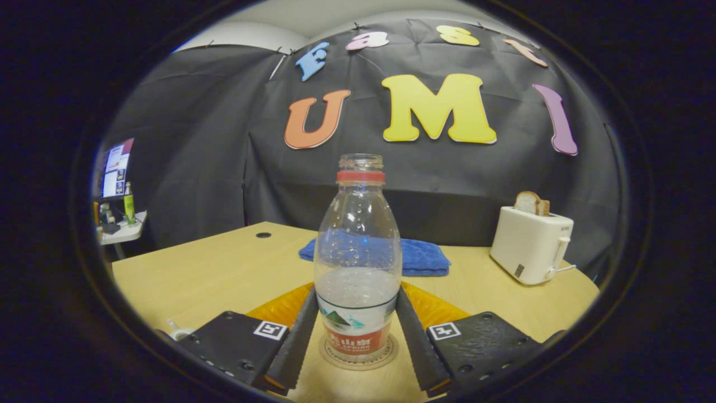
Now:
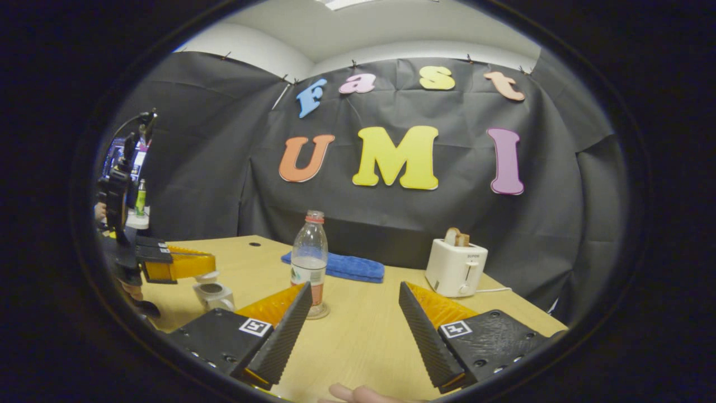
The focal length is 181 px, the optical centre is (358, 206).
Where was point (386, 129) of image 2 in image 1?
[417, 76]
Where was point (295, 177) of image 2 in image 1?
[305, 143]
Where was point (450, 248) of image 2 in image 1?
[540, 220]
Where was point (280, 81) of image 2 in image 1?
[274, 53]
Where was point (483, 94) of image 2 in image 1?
[510, 54]
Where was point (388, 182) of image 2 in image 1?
[433, 135]
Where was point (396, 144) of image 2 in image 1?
[434, 91]
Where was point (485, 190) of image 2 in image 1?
[547, 147]
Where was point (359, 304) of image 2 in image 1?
hidden
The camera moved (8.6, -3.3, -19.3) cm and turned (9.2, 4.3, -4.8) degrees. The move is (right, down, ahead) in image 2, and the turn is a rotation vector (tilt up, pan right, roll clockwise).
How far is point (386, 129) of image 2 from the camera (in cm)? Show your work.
Match in image 1: (417, 76)
Lens distortion: too large to triangulate
Estimated depth: about 76.4 cm
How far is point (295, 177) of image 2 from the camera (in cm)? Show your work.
Match in image 1: (305, 143)
Lens distortion: too large to triangulate
Estimated depth: about 94.4 cm
